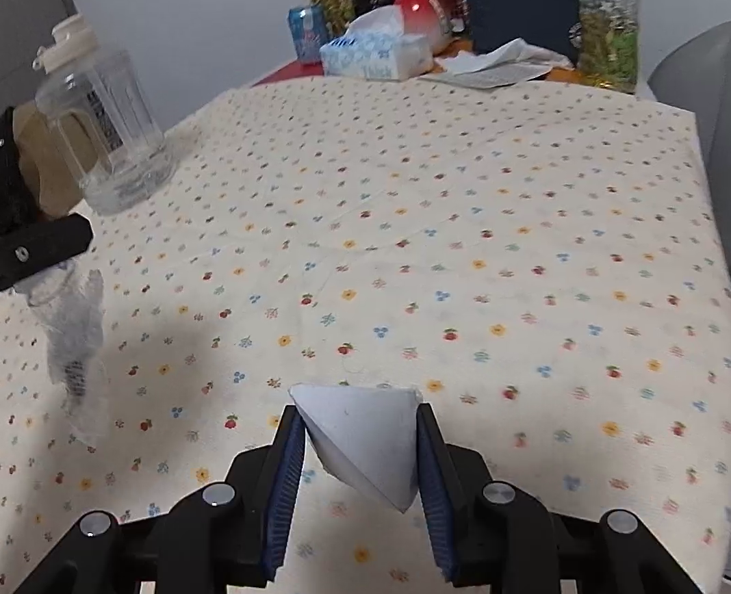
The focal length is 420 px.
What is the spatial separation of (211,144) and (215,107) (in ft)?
0.569

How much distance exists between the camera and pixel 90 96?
0.322 m

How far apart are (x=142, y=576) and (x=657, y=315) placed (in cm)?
26.1

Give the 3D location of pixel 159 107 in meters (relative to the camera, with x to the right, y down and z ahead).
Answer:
(-0.806, -0.755, 1.404)

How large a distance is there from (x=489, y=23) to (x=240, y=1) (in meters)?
0.829

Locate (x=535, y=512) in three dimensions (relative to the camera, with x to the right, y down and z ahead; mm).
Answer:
(32, 40, 67)

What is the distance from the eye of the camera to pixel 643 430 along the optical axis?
162mm

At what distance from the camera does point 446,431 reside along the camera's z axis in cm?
18.4

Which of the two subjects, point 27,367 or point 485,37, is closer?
point 27,367

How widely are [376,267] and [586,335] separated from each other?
133mm

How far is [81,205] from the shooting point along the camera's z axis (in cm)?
45.2

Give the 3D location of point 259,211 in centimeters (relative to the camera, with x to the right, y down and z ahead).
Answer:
(-8.8, -7.1, 33.9)

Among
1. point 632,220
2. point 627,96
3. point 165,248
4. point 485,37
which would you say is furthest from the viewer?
point 485,37

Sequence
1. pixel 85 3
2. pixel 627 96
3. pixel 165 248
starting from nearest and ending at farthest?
pixel 165 248
pixel 627 96
pixel 85 3

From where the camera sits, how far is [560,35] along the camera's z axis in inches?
18.79

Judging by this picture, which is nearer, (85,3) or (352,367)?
(352,367)

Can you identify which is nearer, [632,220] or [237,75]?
[632,220]

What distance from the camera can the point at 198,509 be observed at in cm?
6.8

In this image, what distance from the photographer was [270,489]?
7.8cm

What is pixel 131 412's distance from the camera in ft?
0.718

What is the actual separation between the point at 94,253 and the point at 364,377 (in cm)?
32.1

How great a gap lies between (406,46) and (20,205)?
676mm

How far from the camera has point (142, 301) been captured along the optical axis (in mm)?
288
